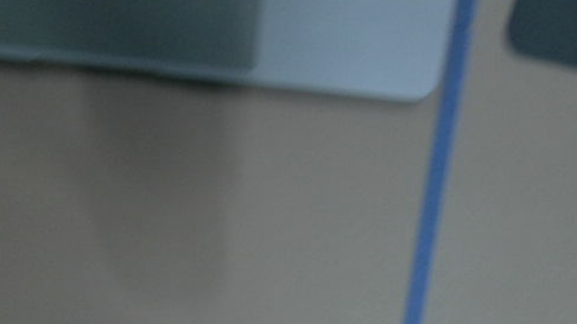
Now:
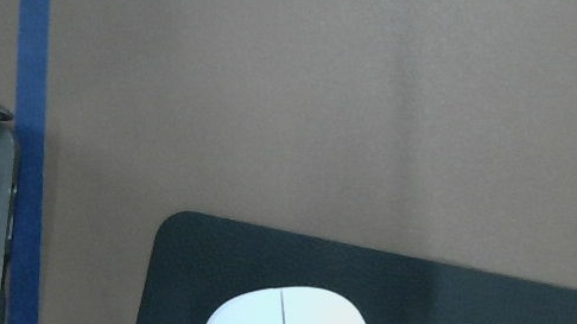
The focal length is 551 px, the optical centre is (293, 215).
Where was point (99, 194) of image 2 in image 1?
out of view
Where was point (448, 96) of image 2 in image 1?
out of view
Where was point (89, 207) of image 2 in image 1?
out of view
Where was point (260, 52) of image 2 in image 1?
out of view
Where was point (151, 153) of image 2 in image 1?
out of view
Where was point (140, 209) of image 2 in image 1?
out of view
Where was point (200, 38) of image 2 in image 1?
out of view
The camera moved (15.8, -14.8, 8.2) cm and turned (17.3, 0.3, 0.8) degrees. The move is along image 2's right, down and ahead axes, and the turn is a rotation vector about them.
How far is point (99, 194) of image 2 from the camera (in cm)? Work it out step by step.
In image 1: out of view, so can't triangulate
Depth: about 18.3 cm
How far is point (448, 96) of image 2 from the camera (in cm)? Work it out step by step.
In image 1: out of view, so can't triangulate
Depth: about 18.8 cm
